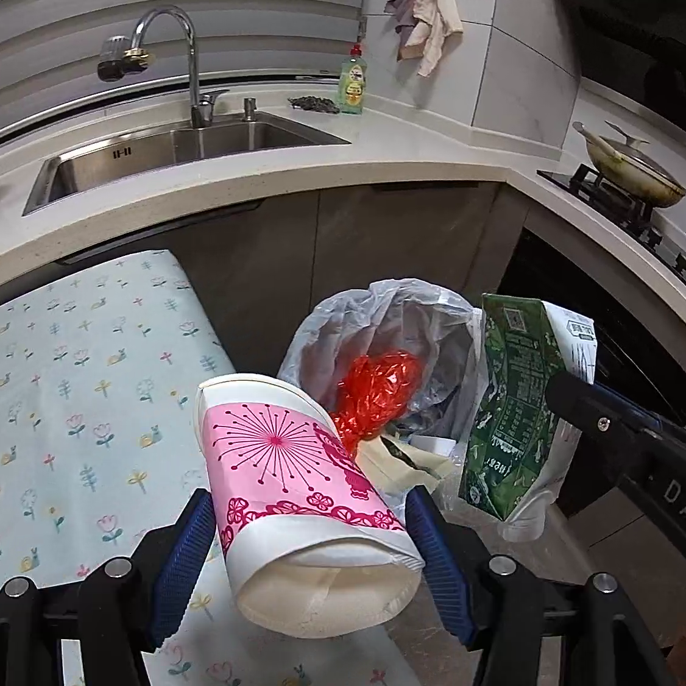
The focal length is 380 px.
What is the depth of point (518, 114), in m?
0.705
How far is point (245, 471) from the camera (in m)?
0.101
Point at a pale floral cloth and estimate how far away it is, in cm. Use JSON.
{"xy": [33, 394], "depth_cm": 27.8}
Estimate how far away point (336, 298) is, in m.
0.352
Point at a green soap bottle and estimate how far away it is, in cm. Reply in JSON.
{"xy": [352, 83], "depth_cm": 75.1}
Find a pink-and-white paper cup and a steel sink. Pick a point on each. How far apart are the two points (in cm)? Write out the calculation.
Pink-and-white paper cup: at (295, 486), depth ≈ 9.7 cm
Steel sink: at (185, 150), depth ≈ 74.0 cm
Gap in the image plane ≈ 68.6 cm
Depth gap = 74.0 − 9.7 = 64.3 cm
Distance = √(gap in the image plane² + depth gap²) = √(68.6² + 64.3²) = 94.0 cm
